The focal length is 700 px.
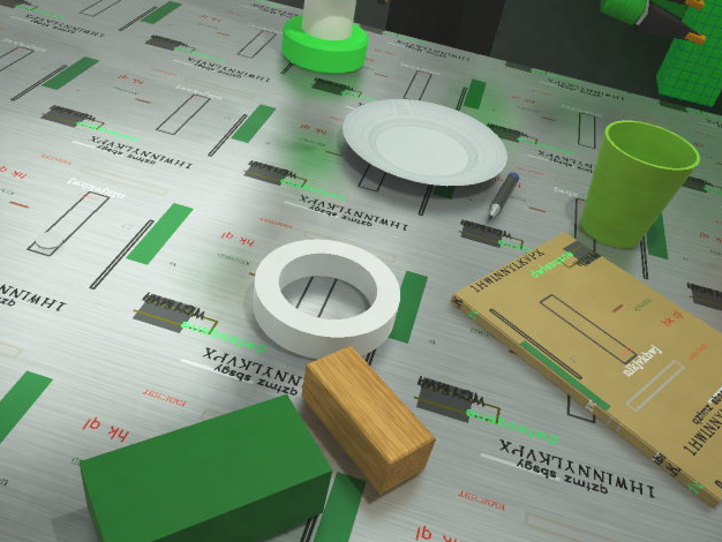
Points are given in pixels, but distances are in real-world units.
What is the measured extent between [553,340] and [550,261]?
10.5 cm

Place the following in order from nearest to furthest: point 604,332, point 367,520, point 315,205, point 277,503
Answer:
point 277,503 < point 367,520 < point 604,332 < point 315,205

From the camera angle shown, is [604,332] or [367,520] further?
[604,332]

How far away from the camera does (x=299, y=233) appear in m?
0.613

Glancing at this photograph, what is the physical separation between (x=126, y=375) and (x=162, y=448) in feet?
0.345

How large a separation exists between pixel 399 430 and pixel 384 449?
18 mm

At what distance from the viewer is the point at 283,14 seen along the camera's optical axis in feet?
3.271

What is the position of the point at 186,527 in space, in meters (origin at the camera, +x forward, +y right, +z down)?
(0.341, -0.087, 0.128)

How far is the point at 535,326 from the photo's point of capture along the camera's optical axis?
0.554 meters

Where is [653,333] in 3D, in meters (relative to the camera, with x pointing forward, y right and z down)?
(0.571, 0.238, 0.051)

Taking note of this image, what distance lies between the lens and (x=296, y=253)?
1.815 ft

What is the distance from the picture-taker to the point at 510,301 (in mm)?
573

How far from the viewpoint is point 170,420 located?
44.1 cm

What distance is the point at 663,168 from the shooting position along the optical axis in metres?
0.606

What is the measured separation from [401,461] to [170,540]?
0.140 m

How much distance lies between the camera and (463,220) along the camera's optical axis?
0.669 metres

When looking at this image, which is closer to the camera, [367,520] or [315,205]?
[367,520]
